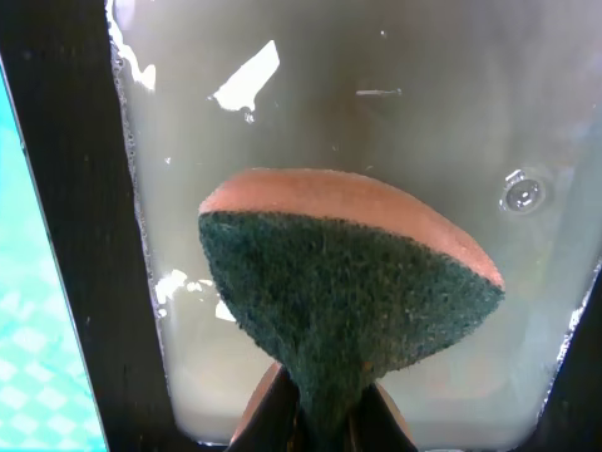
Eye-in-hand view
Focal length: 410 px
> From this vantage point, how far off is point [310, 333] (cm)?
roughly 7.2 cm
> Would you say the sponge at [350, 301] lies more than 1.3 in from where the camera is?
yep
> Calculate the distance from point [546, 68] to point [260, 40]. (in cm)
roughly 8.8 cm
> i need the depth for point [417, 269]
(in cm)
roughly 7.1 cm
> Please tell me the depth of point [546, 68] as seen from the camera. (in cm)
roughly 12.1 cm
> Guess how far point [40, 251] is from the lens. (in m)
roughly 0.158 m
